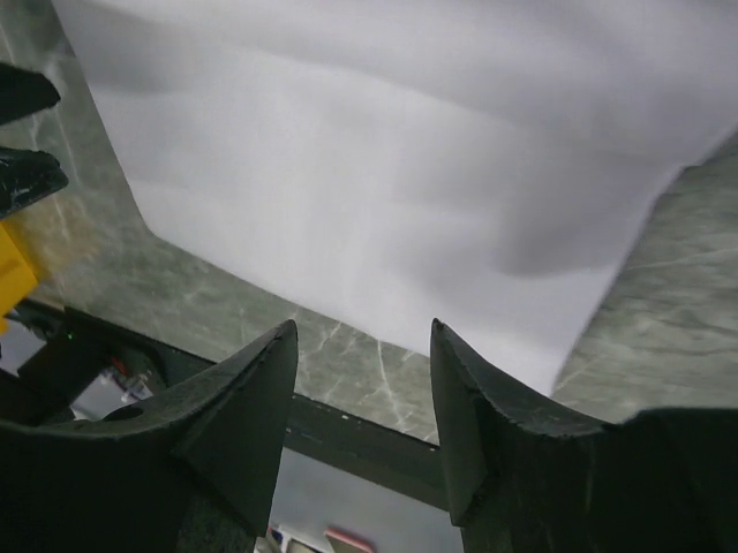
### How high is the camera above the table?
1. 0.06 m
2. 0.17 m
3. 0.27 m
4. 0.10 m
2.

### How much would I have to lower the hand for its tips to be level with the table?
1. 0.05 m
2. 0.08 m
2.

